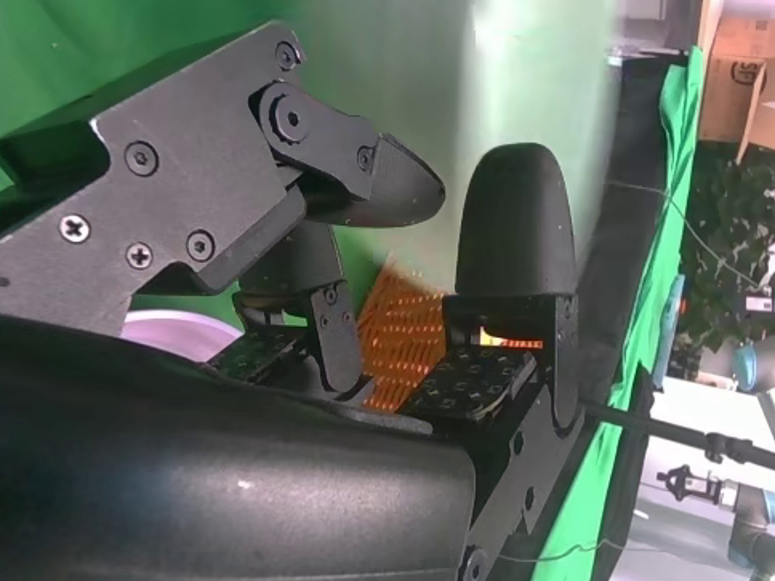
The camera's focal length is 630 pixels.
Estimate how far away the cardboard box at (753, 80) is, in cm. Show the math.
True size ~ 41.1 cm
Endpoints: (738, 142), (769, 20)
Size in pixels = sqrt((769 - 738)**2 + (142 - 20)**2) = 126 px
Depth = focal length * true size / size in pixels = 630 * 41.1 / 126 = 205.5 cm
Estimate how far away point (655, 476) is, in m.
1.494
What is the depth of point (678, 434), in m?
0.883
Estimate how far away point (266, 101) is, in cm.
8.8
